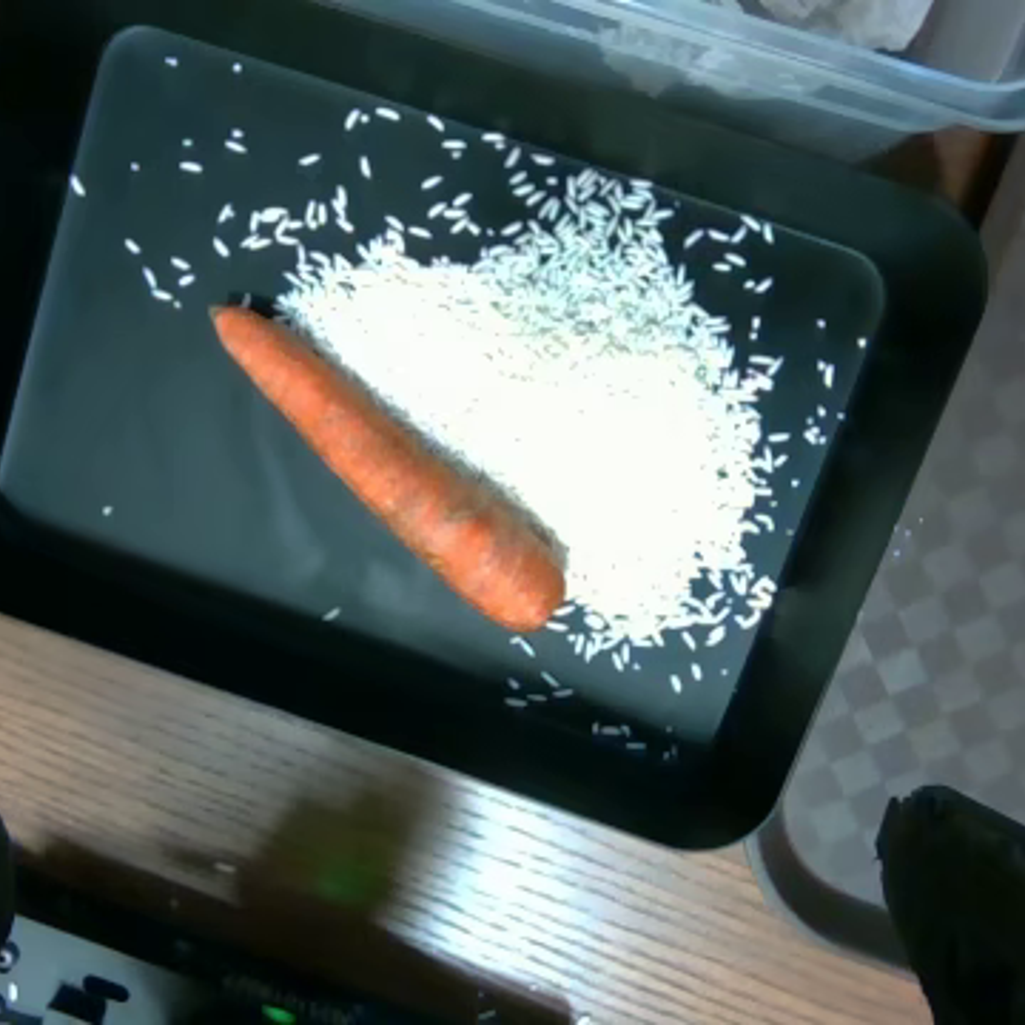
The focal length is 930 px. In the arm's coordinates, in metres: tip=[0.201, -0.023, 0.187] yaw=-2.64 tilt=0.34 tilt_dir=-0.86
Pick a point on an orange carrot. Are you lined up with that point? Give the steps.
Orange carrot: at (462, 528)
Going straight down, the gripper lands at: (480, 557)
Offset right in the picture: about -0.005 m
Offset up in the picture: about 0.008 m
Picture right, in the arm's axes = (cos(yaw), sin(yaw)) = (cos(-2.64), sin(-2.64)) = (-0.877, -0.481)
Picture up, in the arm's axes = (-sin(yaw), cos(yaw)) = (0.481, -0.877)
Move = offset right * picture right + offset up * picture up = -0.005 * (-0.877, -0.481) + 0.008 * (0.481, -0.877) = (0.008, -0.005) m
Target = tip + move = (0.201, -0.023) + (0.008, -0.005) = (0.209, -0.028) m
Distance to move = sqrt(0.008^2 + (-0.005)^2) = 0.009 m
Lined up (within 0.02 m)? 0.009 < 0.02, so yes
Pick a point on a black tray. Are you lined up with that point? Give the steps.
Black tray: at (75, 425)
Going straight down, the gripper lands at: (480, 557)
Offset right in the picture: about -0.132 m
Offset up in the picture: about 0.036 m
Picture right, in the arm's axes = (cos(yaw), sin(yaw)) = (cos(-2.64), sin(-2.64)) = (-0.877, -0.481)
Picture up, in the arm's axes = (-sin(yaw), cos(yaw)) = (0.481, -0.877)
Move = offset right * picture right + offset up * picture up = -0.132 * (-0.877, -0.481) + 0.036 * (0.481, -0.877) = (0.133, 0.032) m
Target = tip + move = (0.201, -0.023) + (0.133, 0.032) = (0.334, 0.009) m
Distance to move = sqrt(0.133^2 + 0.032^2) = 0.137 m
Lined up (within 0.02 m)? 0.137 >= 0.02, so no
